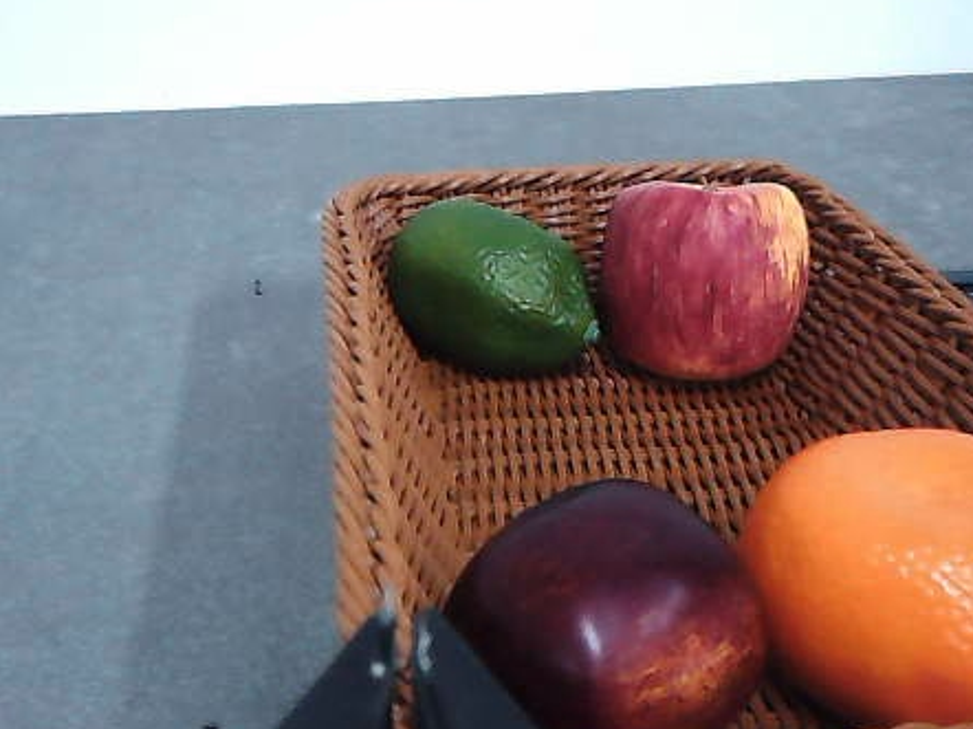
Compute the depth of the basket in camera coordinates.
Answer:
Approx. 33.1 cm.
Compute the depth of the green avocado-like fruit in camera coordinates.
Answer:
Approx. 34.6 cm.
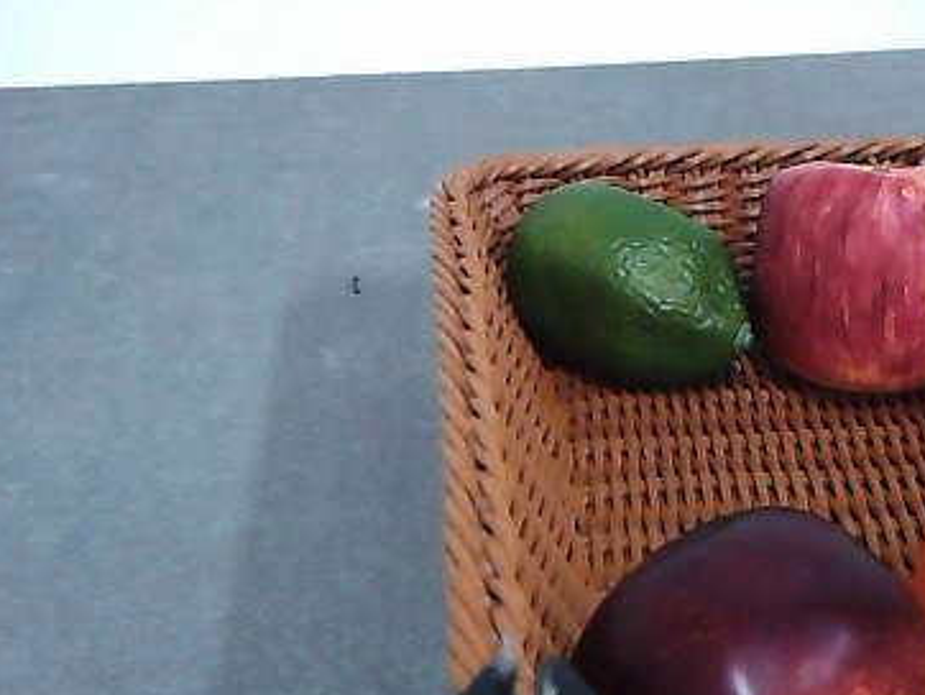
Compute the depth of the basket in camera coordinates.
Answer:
Approx. 33.5 cm.
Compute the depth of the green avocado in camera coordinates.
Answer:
Approx. 34.6 cm.
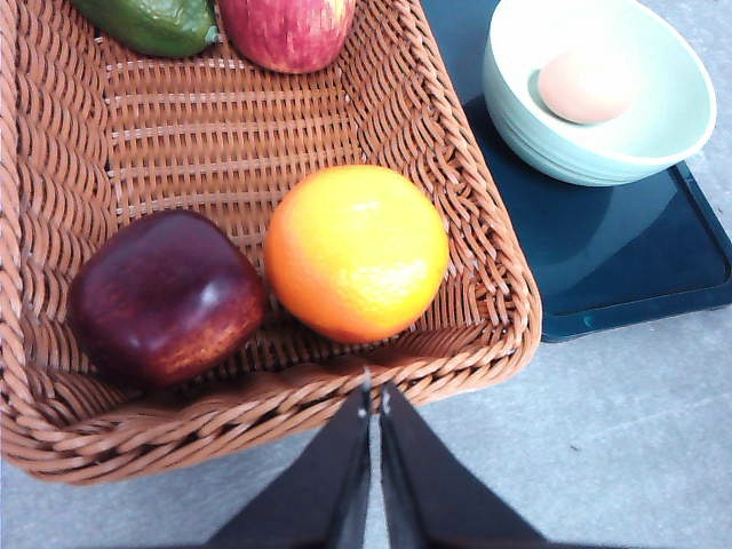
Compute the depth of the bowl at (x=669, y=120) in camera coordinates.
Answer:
Approx. 31.8 cm.
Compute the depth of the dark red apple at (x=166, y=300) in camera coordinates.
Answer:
Approx. 17.3 cm.
